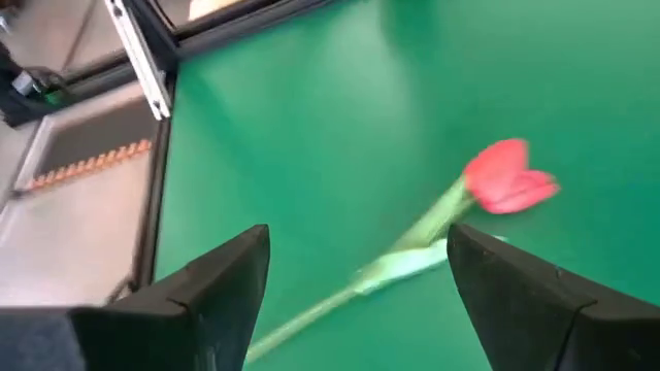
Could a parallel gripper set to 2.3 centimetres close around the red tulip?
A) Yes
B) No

B

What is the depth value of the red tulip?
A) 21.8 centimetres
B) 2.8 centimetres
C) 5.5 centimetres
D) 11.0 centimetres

A

